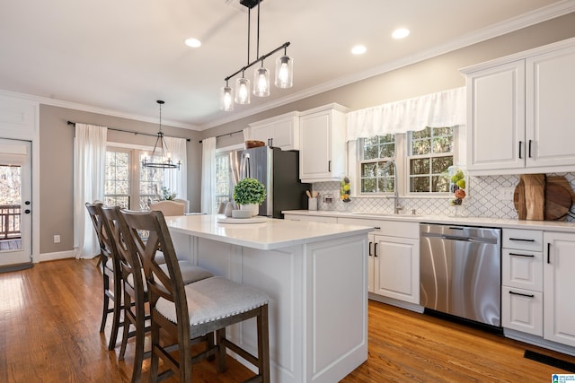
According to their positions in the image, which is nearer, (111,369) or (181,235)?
(111,369)

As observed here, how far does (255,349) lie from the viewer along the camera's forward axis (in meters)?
1.84

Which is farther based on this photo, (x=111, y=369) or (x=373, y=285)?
(x=373, y=285)

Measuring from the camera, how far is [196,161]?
265 inches

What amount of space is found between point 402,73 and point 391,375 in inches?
121

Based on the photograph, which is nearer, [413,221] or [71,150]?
[413,221]

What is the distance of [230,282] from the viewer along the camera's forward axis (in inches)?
65.9

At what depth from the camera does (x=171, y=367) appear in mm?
1396

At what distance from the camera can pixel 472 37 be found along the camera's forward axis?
9.47 ft

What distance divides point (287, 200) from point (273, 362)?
2.63 metres

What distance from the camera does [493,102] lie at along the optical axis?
8.31 ft

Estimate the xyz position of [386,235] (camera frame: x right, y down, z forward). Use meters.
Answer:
(1.01, 0.45, 2.96)

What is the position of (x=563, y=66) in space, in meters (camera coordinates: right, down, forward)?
(2.11, -0.95, 2.22)

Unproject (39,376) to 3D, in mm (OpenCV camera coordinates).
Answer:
(-1566, 1167, 1839)

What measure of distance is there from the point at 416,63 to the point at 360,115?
0.83 metres

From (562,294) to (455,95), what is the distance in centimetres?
195

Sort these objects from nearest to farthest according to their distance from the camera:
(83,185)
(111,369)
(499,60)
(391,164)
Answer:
(111,369)
(499,60)
(391,164)
(83,185)

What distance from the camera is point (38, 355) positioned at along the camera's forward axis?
2066 millimetres

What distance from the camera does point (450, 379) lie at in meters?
1.79

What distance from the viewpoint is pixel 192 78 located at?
158 inches

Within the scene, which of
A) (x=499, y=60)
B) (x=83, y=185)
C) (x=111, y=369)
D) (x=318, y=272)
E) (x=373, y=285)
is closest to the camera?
(x=318, y=272)

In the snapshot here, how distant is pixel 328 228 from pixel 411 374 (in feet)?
3.47

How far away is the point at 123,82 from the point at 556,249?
16.8 feet
